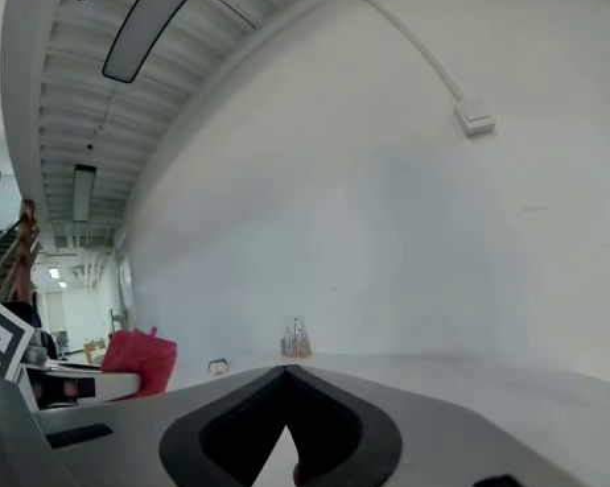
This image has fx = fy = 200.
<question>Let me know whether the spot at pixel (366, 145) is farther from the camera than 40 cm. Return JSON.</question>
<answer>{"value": true}</answer>
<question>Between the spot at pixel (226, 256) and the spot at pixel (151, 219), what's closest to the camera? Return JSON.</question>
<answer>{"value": "spot at pixel (226, 256)"}</answer>
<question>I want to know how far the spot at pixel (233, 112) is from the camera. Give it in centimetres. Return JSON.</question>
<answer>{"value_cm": 93.6}</answer>
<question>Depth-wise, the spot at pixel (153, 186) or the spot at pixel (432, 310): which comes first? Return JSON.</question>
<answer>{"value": "spot at pixel (432, 310)"}</answer>
